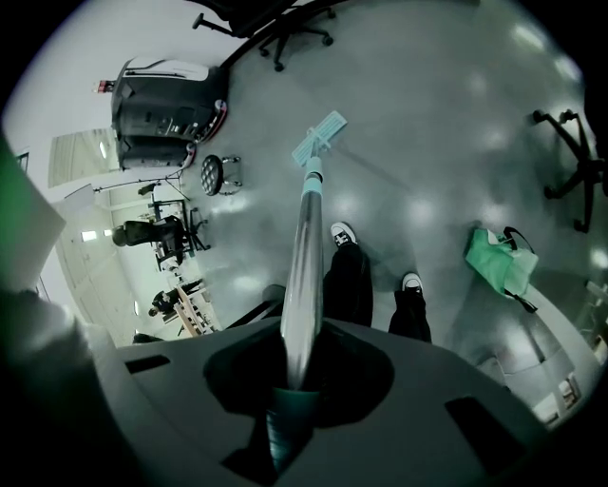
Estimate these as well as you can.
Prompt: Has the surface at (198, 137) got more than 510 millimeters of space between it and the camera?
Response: Yes

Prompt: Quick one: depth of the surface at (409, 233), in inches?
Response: Around 23.4 inches

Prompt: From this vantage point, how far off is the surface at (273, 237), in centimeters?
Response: Around 107.7 centimeters

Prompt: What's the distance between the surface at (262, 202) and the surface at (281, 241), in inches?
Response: Around 13.1 inches

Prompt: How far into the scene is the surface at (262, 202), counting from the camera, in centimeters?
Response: Around 104.0 centimeters

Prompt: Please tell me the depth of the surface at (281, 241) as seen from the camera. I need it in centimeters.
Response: Around 103.8 centimeters

